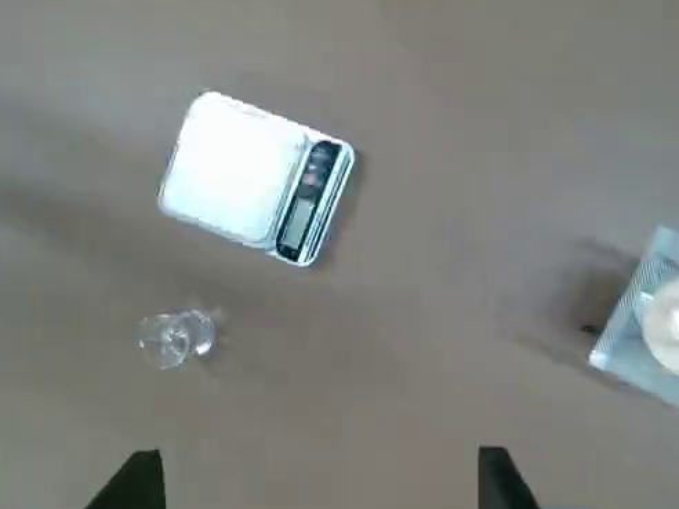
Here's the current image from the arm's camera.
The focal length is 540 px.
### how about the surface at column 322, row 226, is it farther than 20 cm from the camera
yep

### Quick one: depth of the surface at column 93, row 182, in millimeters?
approximately 690 mm

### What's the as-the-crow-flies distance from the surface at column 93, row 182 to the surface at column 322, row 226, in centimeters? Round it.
approximately 31 cm

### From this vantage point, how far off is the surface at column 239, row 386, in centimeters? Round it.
approximately 64 cm

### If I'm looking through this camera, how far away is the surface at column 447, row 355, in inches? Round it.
approximately 23 in

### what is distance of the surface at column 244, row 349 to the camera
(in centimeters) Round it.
approximately 64 cm

